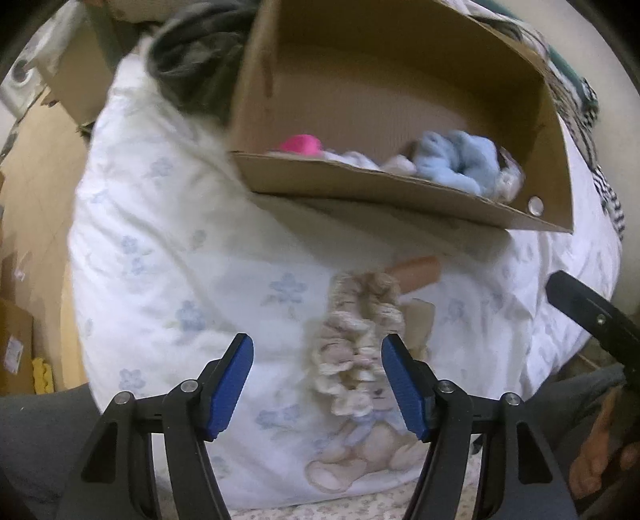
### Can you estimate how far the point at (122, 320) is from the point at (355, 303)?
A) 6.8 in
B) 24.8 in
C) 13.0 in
A

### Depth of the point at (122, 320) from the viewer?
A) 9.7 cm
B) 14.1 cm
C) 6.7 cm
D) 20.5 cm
B

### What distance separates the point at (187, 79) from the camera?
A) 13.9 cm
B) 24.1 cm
A

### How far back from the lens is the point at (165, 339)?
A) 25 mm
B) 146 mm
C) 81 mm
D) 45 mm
B

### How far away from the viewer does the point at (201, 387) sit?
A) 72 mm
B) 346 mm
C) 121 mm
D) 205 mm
A

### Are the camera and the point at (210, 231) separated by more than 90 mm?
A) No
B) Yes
B

